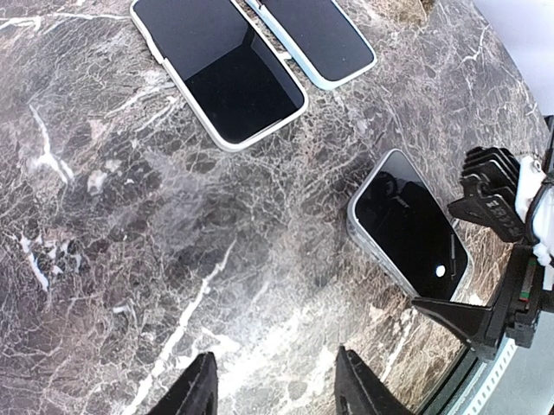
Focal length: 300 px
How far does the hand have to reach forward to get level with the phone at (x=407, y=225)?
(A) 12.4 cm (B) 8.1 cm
A
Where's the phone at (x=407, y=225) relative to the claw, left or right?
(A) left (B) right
B
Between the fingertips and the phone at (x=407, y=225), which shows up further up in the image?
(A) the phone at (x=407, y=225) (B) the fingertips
A
